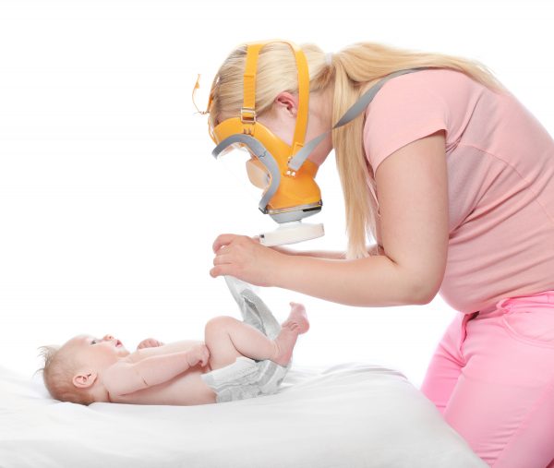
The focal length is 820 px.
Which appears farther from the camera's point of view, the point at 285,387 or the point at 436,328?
the point at 436,328

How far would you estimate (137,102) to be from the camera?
3729 millimetres

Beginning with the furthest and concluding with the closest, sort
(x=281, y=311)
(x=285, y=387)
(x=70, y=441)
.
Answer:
(x=281, y=311) → (x=285, y=387) → (x=70, y=441)

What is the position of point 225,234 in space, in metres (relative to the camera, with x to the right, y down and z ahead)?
(-0.12, 0.00, 1.84)

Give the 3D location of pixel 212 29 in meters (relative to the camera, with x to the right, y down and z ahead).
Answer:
(-0.29, -0.92, 3.66)

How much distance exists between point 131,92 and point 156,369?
2043 millimetres

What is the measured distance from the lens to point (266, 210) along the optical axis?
1.92 m

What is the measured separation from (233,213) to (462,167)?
2018 mm

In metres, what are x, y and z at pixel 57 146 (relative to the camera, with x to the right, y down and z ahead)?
(-1.00, -0.40, 3.72)

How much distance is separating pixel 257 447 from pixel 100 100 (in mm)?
2457

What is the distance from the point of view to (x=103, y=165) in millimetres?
3729

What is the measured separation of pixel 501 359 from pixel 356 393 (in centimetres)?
33

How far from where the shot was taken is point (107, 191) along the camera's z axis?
3.71 meters

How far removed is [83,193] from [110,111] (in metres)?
0.39

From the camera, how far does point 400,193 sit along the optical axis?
1.60 metres

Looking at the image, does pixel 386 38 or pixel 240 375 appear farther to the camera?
pixel 386 38

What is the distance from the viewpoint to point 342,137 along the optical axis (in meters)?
1.80

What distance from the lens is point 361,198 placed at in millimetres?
1873

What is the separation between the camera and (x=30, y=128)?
3.73 m

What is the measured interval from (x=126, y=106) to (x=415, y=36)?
1.35 m

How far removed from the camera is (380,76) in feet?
5.76

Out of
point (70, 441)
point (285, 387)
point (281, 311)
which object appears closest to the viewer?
point (70, 441)
